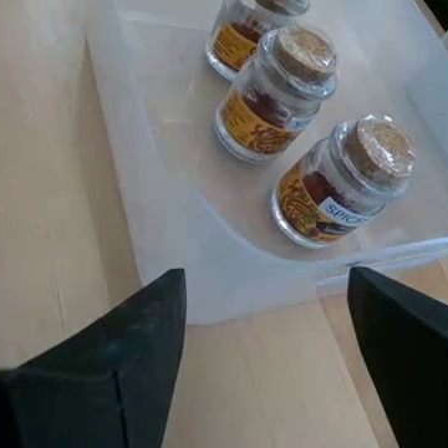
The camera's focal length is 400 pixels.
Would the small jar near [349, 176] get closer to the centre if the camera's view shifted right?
yes
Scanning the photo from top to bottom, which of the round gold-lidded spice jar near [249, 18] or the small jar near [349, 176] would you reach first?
the round gold-lidded spice jar
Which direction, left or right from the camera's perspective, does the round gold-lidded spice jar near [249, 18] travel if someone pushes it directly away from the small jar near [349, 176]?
left
